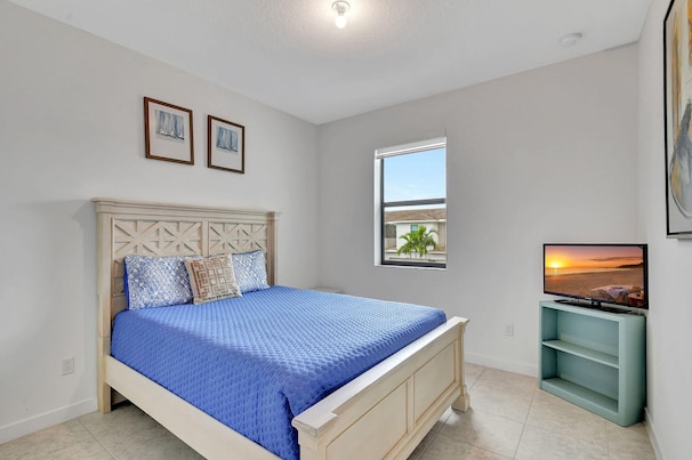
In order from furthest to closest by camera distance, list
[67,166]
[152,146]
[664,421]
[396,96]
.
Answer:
[396,96], [152,146], [67,166], [664,421]

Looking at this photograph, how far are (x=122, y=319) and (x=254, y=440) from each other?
148cm

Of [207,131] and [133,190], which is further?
[207,131]

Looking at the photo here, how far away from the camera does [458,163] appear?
3.30 m

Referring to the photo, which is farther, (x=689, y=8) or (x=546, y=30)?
(x=546, y=30)

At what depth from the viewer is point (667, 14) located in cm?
157

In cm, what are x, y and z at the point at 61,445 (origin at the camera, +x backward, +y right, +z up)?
(-200, -166, -125)

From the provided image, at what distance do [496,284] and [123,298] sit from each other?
9.90 ft

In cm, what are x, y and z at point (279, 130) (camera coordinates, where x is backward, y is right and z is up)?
(-387, -75, 112)

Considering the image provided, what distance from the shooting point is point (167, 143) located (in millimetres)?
2845

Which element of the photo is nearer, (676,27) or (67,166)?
(676,27)

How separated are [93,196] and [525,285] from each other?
3.43m

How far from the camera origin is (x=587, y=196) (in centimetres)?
267

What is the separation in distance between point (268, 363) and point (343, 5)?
2.04m

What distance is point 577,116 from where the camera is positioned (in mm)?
2710

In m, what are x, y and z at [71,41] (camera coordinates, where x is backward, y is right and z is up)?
(-2.33, -1.87, 1.28)

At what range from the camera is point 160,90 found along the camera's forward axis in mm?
2790

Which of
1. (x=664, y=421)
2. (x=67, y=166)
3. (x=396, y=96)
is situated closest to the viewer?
(x=664, y=421)

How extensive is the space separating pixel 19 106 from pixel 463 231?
3.43m

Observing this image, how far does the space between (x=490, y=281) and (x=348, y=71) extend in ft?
7.35

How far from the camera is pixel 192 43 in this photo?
8.28ft

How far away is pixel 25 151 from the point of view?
7.03ft

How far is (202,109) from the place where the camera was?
10.2ft
